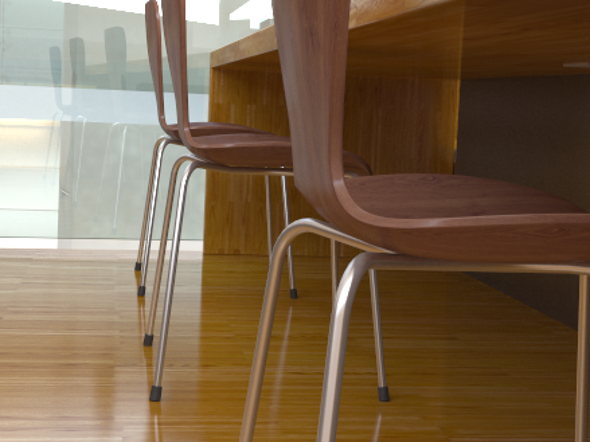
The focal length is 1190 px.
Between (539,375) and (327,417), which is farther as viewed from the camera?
(539,375)

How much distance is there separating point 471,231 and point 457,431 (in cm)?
103

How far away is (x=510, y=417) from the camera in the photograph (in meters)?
1.83

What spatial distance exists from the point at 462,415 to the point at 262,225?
1.83 m

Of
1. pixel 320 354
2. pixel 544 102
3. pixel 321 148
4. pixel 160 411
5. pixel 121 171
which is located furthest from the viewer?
pixel 121 171

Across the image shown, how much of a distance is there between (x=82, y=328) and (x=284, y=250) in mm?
1391

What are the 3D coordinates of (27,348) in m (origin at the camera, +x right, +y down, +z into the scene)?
(-0.48, 0.23, 2.17)

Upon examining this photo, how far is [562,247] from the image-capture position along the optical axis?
2.53ft

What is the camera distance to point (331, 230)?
1.01 metres

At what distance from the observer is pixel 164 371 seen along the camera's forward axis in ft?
6.68

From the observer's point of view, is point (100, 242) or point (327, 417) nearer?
point (327, 417)

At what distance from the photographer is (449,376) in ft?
6.84

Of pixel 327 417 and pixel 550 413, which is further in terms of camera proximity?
pixel 550 413

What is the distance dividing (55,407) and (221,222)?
1.83m

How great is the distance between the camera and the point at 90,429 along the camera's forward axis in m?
1.67

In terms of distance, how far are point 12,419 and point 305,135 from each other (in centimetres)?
96

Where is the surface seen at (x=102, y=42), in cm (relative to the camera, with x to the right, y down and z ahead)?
(-56, -53, 351)

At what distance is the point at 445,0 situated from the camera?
3.36 ft

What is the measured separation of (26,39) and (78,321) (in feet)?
4.24

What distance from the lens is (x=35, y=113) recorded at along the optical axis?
11.4 feet

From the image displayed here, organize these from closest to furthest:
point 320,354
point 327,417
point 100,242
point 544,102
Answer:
1. point 327,417
2. point 320,354
3. point 544,102
4. point 100,242

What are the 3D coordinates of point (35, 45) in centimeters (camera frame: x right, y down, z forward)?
(-75, -51, 346)

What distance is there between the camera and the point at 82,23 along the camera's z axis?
11.4 feet
